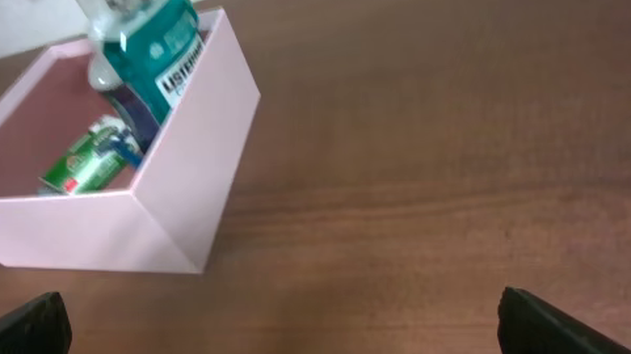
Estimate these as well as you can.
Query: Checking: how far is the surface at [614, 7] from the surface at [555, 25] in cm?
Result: 4.7
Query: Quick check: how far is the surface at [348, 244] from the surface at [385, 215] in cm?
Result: 3.1
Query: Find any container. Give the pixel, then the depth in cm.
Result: [93, 234], 26.5 centimeters
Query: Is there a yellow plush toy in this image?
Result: No
